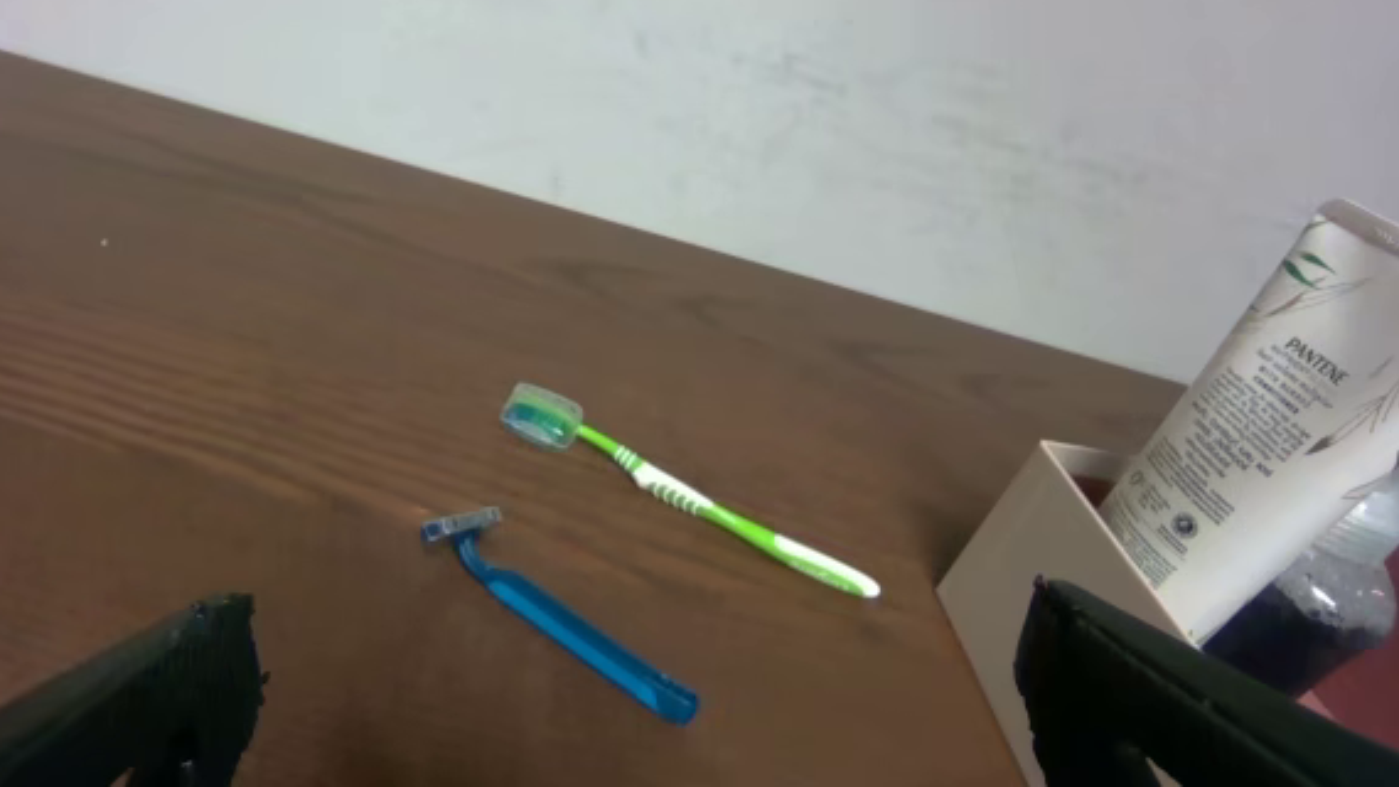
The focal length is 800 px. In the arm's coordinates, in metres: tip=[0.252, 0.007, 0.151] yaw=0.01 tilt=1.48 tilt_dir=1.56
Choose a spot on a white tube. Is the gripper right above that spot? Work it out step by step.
White tube: at (1282, 434)
Going straight down, the gripper lands: below the image
Error right in the image ≈ 0.208 m
Error up in the image ≈ 0.126 m
Image right, in the arm's axes = (cos(yaw), sin(yaw)) = (cos(0.01), sin(0.01)) = (1.000, 0.010)
Image up, in the arm's axes = (-sin(yaw), cos(yaw)) = (-0.010, 1.000)
Move = error right × image right + error up × image up = 0.208 × (1.000, 0.010) + 0.126 × (-0.010, 1.000) = (0.207, 0.128) m
Goal = tip + move = (0.252, 0.007) + (0.207, 0.128) = (0.459, 0.135) m
Length of the move = √(0.207² + 0.128²) = 0.243 m
Lined up (within 0.02 m)? 0.243 ≥ 0.02, so no
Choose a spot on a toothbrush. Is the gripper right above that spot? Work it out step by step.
Toothbrush: at (544, 416)
Going straight down, the gripper lands: below the image
Error right in the image ≈ 0.005 m
Error up in the image ≈ 0.239 m
Image right, in the arm's axes = (cos(yaw), sin(yaw)) = (cos(0.01), sin(0.01)) = (1.000, 0.010)
Image up, in the arm's axes = (-sin(yaw), cos(yaw)) = (-0.010, 1.000)
Move = error right × image right + error up × image up = 0.005 × (1.000, 0.010) + 0.239 × (-0.010, 1.000) = (0.003, 0.239) m
Goal = tip + move = (0.252, 0.007) + (0.003, 0.239) = (0.255, 0.246) m
Length of the move = √(0.003² + 0.239²) = 0.239 m
Lined up (within 0.02 m)? 0.239 ≥ 0.02, so no
